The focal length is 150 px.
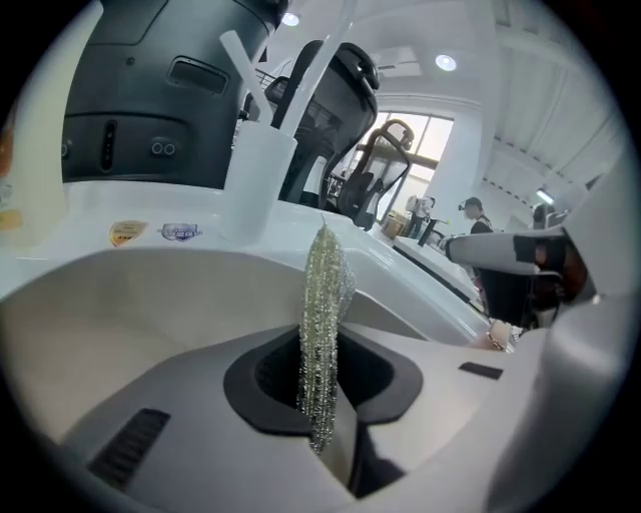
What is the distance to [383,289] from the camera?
0.737 feet

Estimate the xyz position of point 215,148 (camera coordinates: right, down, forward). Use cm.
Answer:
(-24.2, -24.5, 27.2)

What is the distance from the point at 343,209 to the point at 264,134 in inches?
35.91

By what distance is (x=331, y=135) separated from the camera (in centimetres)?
53.9

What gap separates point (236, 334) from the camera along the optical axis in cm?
12.3

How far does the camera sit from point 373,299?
0.446 ft

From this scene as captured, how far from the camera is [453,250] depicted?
109 millimetres

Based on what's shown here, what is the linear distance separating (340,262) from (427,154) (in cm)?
573.6

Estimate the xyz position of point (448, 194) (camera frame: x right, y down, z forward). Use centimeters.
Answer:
(340.7, -152.5, 311.2)

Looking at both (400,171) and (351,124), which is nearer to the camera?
(351,124)

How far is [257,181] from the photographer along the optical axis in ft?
0.401

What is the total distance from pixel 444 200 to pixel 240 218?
4.777m

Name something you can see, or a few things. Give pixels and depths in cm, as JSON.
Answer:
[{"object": "narrow upright strip", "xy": [323, 281], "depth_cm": 8.0}]

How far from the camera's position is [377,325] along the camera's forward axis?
125mm

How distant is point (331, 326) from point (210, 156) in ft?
1.373

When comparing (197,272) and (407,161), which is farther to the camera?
(407,161)

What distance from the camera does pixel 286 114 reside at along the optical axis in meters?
0.112

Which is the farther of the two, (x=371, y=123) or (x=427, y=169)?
(x=427, y=169)
